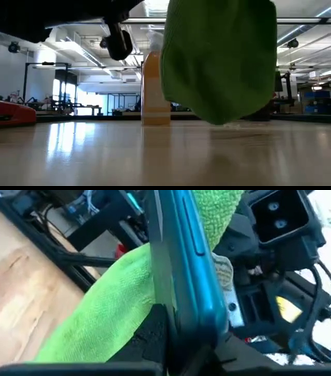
The cloth near (102, 309) and point (156, 320) differ in depth, and the closer of them is point (156, 320).
Point (188, 268) and point (31, 235) differ in depth, and the closer of them is point (188, 268).
Point (73, 280) and point (58, 375) differ in depth, and the closer of them is point (58, 375).
Point (37, 283) and point (199, 278) differ in depth, and the closer of them is point (199, 278).
A straight line from the cloth near (102, 309) to point (73, 280) would be forty-seven centimetres long.
The distance from point (199, 278) to point (58, 375) is five centimetres.
Point (37, 283) and point (31, 235) sit about thirteen centimetres from each other.
